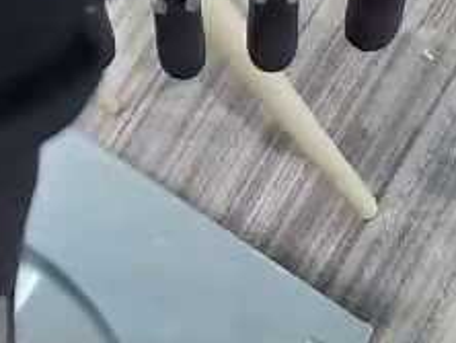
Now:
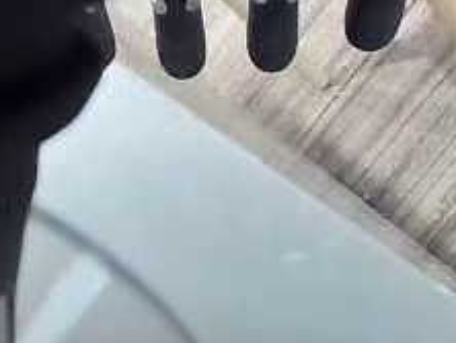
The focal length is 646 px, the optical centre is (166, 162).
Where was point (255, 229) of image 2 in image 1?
[134, 230]
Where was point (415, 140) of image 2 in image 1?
[200, 151]
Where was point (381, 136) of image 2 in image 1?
[171, 151]
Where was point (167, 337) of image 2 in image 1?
[81, 320]
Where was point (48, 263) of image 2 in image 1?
hidden
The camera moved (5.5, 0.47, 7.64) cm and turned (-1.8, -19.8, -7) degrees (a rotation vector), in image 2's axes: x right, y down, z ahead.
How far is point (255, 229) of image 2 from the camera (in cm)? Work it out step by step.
Same point in image 1: (134, 230)
Lens distortion: small
Without the rotation = (134, 230) rotated by (1.8, 19.8, 7) degrees = (355, 221)
Disparity in x = 355 − 255 = 100 px
Pixels from centre = 355 − 166 = 189 px
Depth = (focal length × move right − pixels from centre × move ahead) / disparity = (646 × 5.5 − 189 × 7.64) / 100 = (3553 − 1443.96) / 100 = 2109.04 / 100 = 21.1 cm
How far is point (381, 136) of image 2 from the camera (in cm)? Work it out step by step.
Same point in image 1: (171, 151)
Lens distortion: small
Without the rotation = (171, 151) rotated by (1.8, 19.8, 7) degrees = (407, 144)
Disparity in x = 407 − 381 = 26 px
Pixels from centre = 407 − 166 = 241 px
Depth = (focal length × move right − pixels from centre × move ahead) / disparity = (646 × 5.5 − 241 × 7.64) / 26 = (3553 − 1841.24) / 26 = 1711.76 / 26 = 65.8 cm
